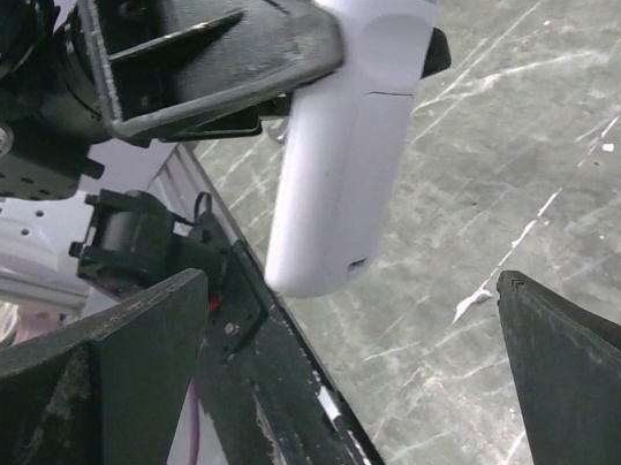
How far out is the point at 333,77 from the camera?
0.438ft

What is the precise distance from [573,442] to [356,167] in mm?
90

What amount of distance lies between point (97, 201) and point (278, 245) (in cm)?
34.2

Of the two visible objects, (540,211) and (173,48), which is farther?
(540,211)

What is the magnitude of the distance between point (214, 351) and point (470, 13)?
1.319 ft

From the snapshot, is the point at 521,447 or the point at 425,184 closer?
the point at 521,447

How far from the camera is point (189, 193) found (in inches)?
26.85

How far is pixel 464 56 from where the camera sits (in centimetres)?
41.3

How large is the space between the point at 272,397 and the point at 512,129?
294mm

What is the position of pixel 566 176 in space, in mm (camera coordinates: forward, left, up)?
(310, -168, 37)

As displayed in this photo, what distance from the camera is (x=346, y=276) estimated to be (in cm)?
16.7

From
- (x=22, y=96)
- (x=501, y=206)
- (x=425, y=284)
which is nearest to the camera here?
(x=22, y=96)

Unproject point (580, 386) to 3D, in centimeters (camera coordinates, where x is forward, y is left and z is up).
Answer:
(8.6, -4.9, -2.8)

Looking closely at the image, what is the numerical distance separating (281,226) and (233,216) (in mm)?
445

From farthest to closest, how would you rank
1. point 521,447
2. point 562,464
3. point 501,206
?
point 501,206 → point 521,447 → point 562,464

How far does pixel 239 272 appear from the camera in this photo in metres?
0.53

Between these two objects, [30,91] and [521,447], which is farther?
[521,447]

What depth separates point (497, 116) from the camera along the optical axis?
0.37 m

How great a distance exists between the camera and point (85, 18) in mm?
164

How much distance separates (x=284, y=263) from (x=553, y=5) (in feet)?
1.11

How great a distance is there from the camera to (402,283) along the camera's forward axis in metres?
0.38

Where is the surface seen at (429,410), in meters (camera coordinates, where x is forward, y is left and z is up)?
(0.327, -0.079, -0.118)

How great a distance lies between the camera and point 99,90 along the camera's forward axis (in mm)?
166
